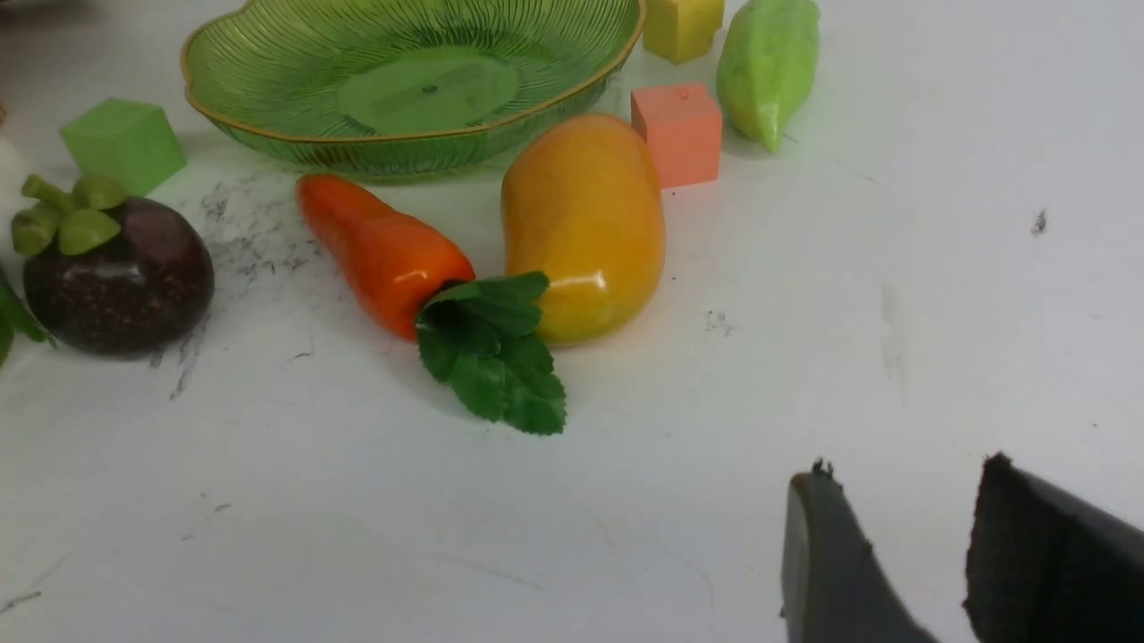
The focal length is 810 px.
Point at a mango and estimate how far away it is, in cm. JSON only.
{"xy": [582, 204], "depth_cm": 29.4}
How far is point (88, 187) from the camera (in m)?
0.30
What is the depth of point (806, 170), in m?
0.40
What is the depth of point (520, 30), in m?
0.52
